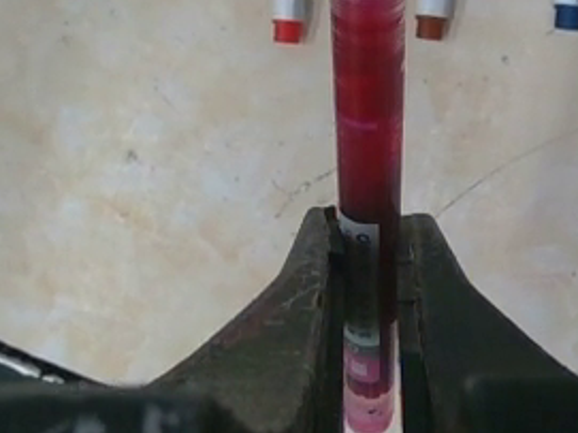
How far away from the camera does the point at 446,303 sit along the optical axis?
3.96 inches

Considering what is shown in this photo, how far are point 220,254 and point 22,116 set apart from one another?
3.69 inches

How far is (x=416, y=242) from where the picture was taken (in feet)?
0.417

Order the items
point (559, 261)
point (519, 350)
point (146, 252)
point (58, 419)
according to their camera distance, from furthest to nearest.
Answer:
1. point (146, 252)
2. point (559, 261)
3. point (519, 350)
4. point (58, 419)

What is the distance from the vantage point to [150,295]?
12.54 inches

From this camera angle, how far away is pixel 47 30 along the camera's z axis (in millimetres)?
318

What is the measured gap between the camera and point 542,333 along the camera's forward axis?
0.886ft

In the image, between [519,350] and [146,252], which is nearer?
[519,350]

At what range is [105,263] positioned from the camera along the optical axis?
32.3cm

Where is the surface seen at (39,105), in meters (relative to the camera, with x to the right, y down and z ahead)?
(-0.092, -0.042, 0.323)

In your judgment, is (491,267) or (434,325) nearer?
(434,325)

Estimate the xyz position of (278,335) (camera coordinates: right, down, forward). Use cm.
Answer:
(-0.1, 1.3, 9.4)

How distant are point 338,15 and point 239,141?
0.195m

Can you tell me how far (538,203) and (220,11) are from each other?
0.128 metres

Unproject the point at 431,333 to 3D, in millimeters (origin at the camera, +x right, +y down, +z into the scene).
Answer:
(16, 13, 92)

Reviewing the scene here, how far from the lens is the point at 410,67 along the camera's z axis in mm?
272

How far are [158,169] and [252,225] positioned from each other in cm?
4.1

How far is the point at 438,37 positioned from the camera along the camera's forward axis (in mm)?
262

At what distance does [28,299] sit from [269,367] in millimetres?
270

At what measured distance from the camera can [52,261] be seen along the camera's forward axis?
1.086 ft

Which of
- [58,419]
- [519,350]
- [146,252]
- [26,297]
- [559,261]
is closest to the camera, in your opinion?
[58,419]

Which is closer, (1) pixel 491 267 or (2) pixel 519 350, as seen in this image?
(2) pixel 519 350

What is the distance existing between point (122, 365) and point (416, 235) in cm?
21.9
